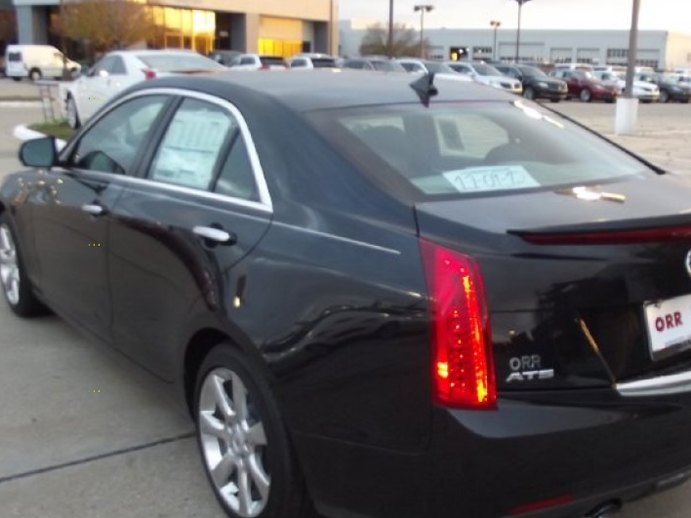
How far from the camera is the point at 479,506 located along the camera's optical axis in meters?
2.40

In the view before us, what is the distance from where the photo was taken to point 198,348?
3.38 meters

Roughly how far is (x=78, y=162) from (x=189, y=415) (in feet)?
5.79

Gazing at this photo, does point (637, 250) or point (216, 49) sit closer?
point (637, 250)

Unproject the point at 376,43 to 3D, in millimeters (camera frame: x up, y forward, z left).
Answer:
(18490, 74682, -2657)

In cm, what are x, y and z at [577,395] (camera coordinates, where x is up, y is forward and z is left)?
(-39, 244, -66)

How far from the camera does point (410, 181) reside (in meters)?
2.91

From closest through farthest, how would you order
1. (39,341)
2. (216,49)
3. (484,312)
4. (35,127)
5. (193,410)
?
(484,312)
(193,410)
(39,341)
(35,127)
(216,49)

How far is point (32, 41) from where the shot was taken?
70.2m

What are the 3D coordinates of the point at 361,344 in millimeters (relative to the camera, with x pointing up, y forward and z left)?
(-254, 2555, -48)

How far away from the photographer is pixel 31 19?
70320mm

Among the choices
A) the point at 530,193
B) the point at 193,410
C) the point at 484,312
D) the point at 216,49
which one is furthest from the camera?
the point at 216,49

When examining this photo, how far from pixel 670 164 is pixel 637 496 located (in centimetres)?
1254

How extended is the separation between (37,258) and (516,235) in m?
3.37

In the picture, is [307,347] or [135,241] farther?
[135,241]

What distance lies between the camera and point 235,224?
3.14 metres

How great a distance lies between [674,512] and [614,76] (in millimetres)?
44086

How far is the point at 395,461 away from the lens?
2513 millimetres

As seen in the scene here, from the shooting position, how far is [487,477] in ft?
7.75

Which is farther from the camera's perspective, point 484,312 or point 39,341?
point 39,341

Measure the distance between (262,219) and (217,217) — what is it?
28 cm

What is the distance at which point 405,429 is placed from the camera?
2.48 metres

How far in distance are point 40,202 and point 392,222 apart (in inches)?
113
